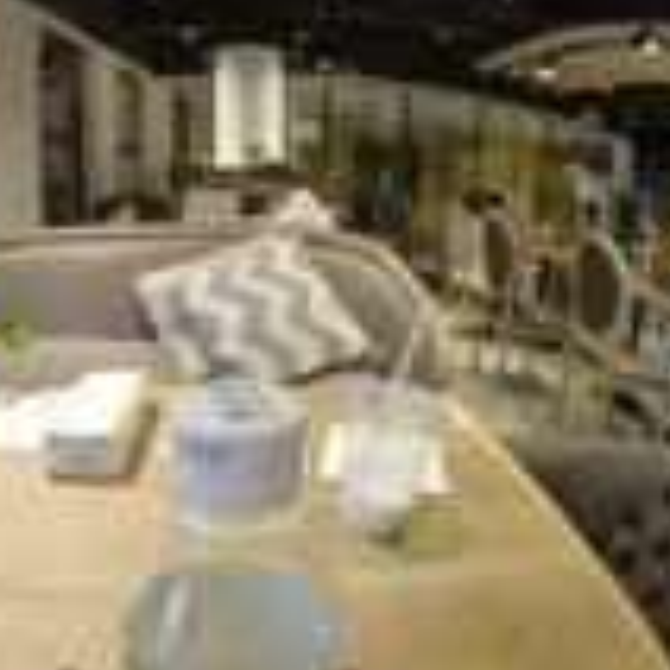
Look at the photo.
What's the camera's distance to the tissue box seen at (104, 420)? Roughly is fine. Tell me briefly.
I'd say 47 centimeters.
Which object, the cushion seen at (249, 312) or pixel (496, 91), has more distance to the camera? Tell me briefly.
Pixel (496, 91) is the more distant one.
Taking the white cup seen at (388, 483) as the closer one, how much farther is pixel (110, 28)? Roughly is fine. Tell me briefly.
Pixel (110, 28) is farther by 382 centimeters.
Report the depth value at pixel (110, 91). Roughly is fine. Tell me briefly.
Looks like 462 centimeters.
Looking at this photo, is pixel (357, 654) or pixel (654, 534) farther from where the picture was taken? Tell me briefly.
Farther: pixel (654, 534)
the depth at pixel (540, 641)? Roughly is fine. Tell me briefly.
Around 33 centimeters.
For this image, determine the depth of pixel (306, 110). Roughly is fine. Tell me briefly.
About 598 centimeters.
Could you tell me how far apart the tissue box seen at (104, 420) and the cushion seen at (249, 312) really are? Roughly is fine. Tell me briefly.
Around 88 centimeters.
